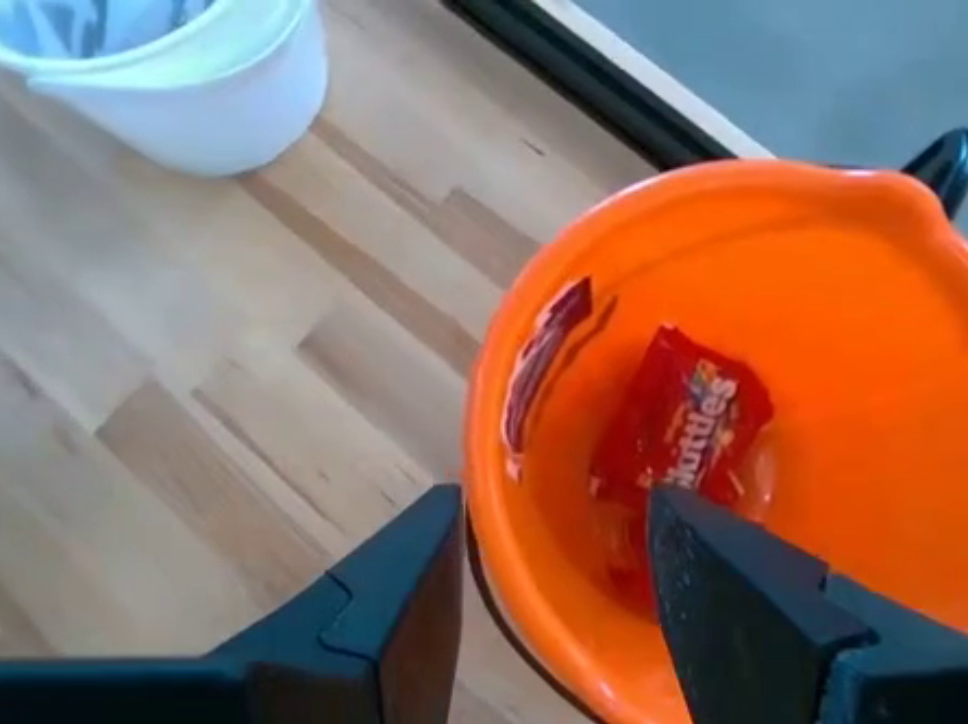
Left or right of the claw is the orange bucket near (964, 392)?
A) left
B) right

B

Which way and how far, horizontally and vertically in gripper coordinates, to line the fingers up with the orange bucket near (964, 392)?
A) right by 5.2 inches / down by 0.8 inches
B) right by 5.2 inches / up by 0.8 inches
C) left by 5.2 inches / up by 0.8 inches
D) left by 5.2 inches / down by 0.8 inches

A

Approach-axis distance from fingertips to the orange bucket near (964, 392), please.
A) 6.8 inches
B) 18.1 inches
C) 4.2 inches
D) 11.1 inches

C

